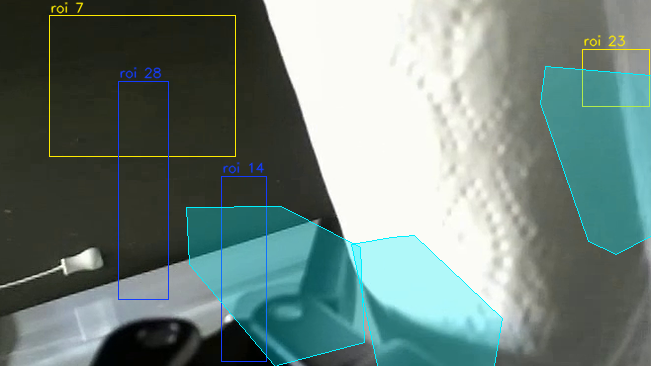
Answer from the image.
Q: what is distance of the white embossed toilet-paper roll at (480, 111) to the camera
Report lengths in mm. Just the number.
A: 110
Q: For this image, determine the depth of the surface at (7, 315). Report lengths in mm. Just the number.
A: 532
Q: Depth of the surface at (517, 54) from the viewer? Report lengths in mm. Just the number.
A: 108
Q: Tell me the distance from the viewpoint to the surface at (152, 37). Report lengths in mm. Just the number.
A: 572
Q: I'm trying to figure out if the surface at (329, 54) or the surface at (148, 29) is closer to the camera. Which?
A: surface at (329, 54)
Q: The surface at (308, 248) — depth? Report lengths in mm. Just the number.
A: 511
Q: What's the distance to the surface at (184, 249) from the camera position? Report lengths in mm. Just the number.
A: 589
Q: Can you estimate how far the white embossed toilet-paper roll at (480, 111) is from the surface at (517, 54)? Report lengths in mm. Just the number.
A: 10
